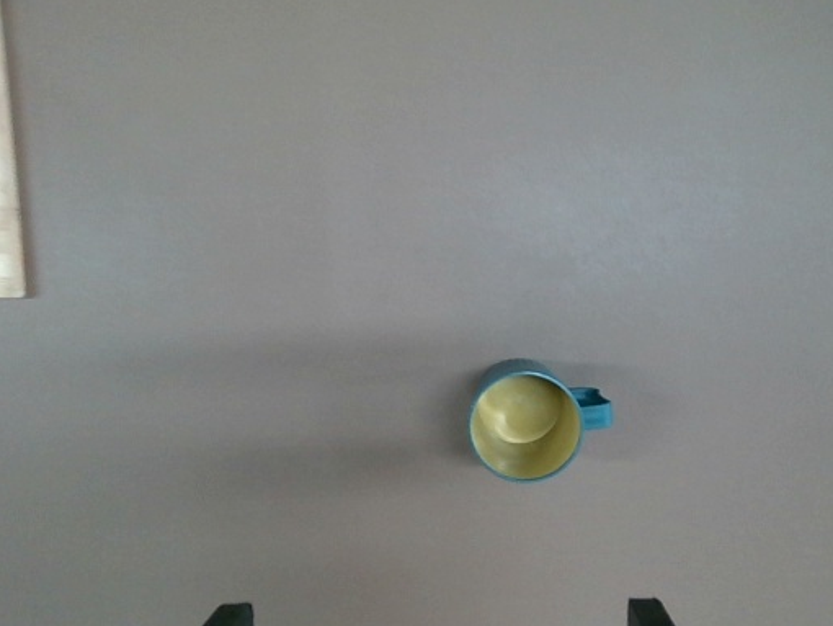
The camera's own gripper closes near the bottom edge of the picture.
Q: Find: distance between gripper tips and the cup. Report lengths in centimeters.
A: 38.3 centimetres
